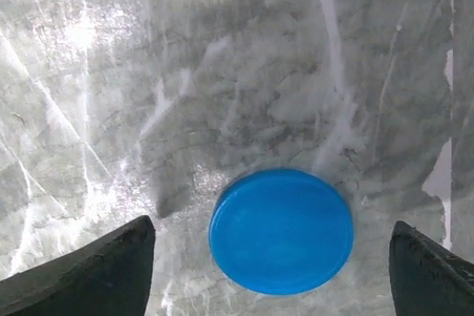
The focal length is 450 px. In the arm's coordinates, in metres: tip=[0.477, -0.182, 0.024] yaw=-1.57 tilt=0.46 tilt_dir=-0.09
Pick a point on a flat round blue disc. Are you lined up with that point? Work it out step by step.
Flat round blue disc: at (281, 231)
Where the gripper would land: (271, 218)
Error right in the image ~ 0.003 m
Error up in the image ~ -0.005 m
Image right, in the arm's axes = (cos(yaw), sin(yaw)) = (cos(-1.57), sin(-1.57)) = (0.001, -1.000)
Image up, in the arm's axes = (-sin(yaw), cos(yaw)) = (1.000, 0.001)
Move = error right * image right + error up * image up = 0.003 * (0.001, -1.000) + (-0.005) * (1.000, 0.001) = (-0.005, -0.003) m
Goal = tip + move = (0.477, -0.182) + (-0.005, -0.003) = (0.472, -0.185) m
Distance to move = sqrt((-0.005)**2 + (-0.003)**2) = 0.006 m
Lined up (within 0.02 m)? 0.006 < 0.02, so yes
